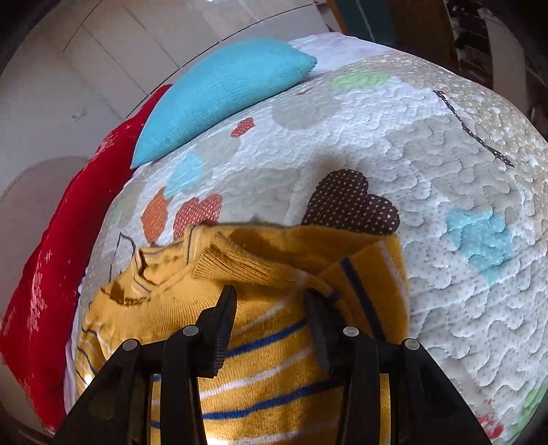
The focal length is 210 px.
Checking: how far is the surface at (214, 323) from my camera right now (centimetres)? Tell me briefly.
Measured from the camera, the surface at (214, 323) is 8.4 centimetres away.
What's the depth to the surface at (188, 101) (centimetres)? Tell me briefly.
From the viewpoint of this photo, the surface at (188, 101) is 31.4 centimetres away.
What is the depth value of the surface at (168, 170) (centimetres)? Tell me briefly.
Along the camera's viewing axis, the surface at (168, 170) is 35.7 centimetres out.
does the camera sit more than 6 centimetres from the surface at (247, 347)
yes
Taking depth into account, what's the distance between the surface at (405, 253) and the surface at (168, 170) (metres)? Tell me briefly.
Straight-line distance, the surface at (405, 253) to the surface at (168, 170): 0.396 metres.
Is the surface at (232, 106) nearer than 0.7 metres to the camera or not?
yes
